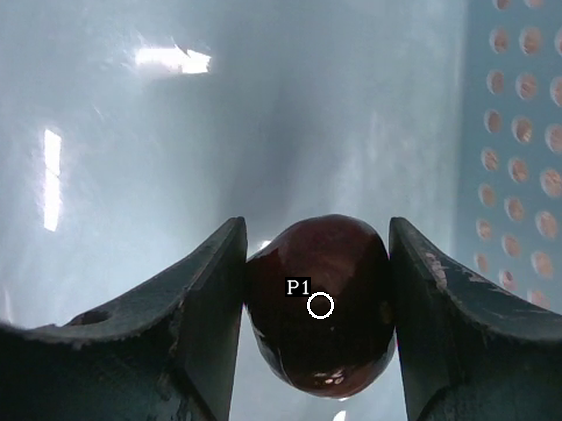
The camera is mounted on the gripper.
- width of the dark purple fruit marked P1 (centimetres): 4.0
